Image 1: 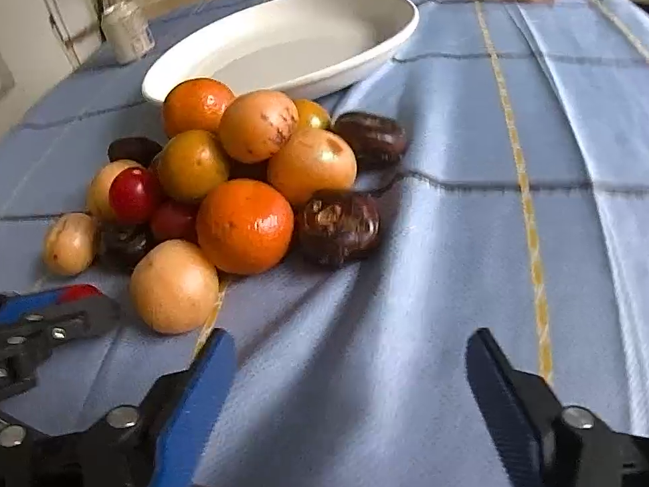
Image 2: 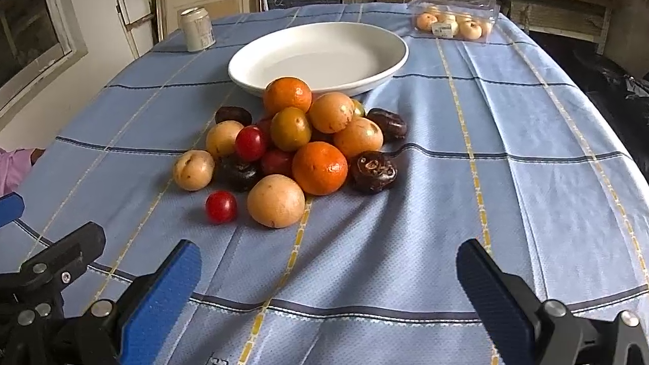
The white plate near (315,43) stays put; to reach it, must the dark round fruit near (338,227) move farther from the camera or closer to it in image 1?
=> farther
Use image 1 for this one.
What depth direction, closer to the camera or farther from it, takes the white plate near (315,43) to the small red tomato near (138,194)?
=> closer
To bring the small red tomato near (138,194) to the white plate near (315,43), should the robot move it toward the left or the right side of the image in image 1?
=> right
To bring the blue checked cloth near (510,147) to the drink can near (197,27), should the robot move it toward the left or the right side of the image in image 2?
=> left
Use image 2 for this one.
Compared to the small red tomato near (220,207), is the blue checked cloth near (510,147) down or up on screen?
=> up
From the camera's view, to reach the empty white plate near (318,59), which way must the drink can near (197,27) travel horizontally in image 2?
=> right
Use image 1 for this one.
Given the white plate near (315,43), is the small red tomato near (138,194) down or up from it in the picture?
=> down
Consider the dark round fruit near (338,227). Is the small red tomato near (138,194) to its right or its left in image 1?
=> left
